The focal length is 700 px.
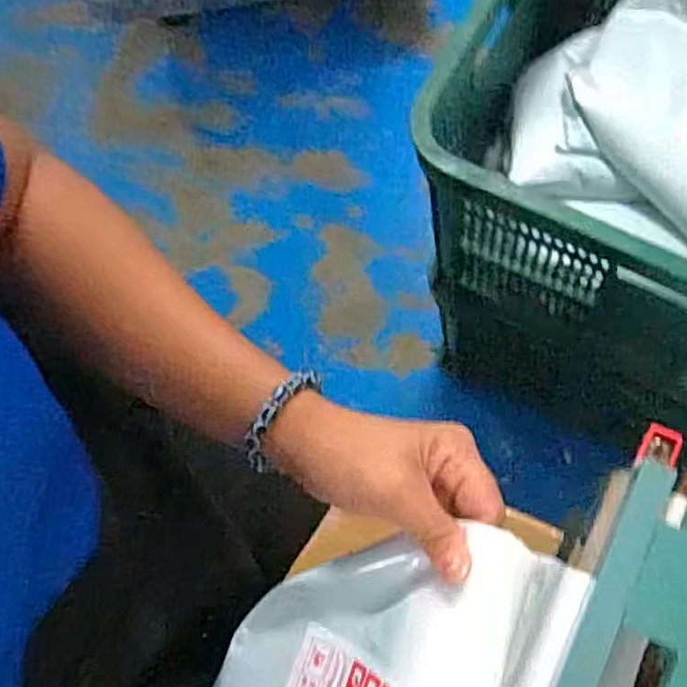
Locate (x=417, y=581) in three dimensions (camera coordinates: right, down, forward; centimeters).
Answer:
(3.8, 11.8, 33.0)

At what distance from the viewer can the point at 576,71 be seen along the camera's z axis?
2.279ft

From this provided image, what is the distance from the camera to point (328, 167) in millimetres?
1289

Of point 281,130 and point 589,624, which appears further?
point 281,130

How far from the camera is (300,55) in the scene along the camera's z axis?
4.332 feet

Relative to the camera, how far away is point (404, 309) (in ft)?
3.87

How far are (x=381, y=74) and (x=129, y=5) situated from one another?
0.43 metres

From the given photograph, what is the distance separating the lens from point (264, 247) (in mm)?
1260

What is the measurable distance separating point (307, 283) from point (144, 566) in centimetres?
83.0

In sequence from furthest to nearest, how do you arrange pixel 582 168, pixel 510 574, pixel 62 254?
pixel 582 168
pixel 62 254
pixel 510 574

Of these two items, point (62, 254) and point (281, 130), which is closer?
point (62, 254)

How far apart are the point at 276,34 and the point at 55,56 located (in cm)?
38.7

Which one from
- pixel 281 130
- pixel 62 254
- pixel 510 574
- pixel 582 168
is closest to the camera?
pixel 510 574

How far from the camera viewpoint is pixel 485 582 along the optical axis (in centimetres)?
29.8

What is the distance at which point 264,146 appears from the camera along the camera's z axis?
4.314 ft

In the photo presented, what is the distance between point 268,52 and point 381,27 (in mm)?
204

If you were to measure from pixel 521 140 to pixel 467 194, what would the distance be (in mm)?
158

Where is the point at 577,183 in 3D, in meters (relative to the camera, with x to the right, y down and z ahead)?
(0.233, -0.153, 0.668)

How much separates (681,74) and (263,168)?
0.79 meters

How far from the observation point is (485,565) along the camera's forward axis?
30.0cm

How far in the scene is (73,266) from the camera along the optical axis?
0.37 meters

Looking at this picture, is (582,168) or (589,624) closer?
(589,624)

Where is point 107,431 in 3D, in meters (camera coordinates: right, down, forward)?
(-0.127, 0.053, 0.414)
